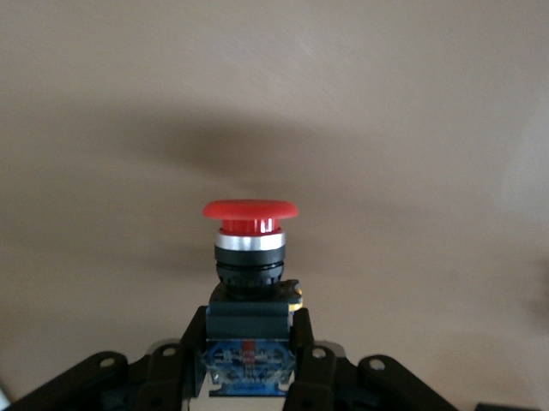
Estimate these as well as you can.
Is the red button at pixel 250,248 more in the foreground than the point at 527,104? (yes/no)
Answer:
Yes.
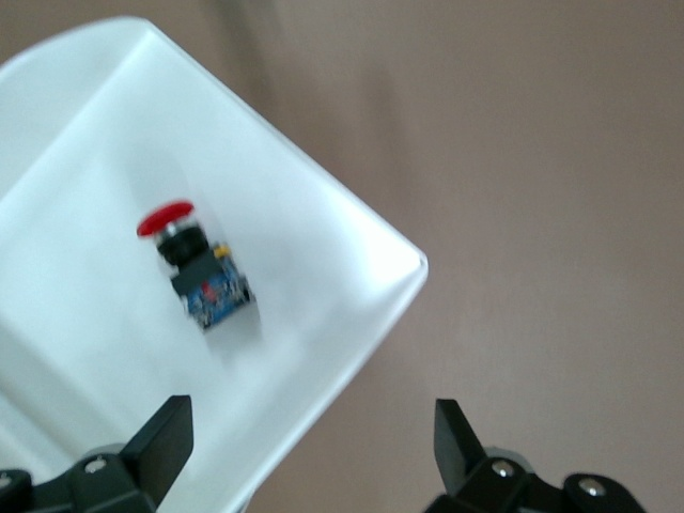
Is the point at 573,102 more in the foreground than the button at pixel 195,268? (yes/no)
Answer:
No.
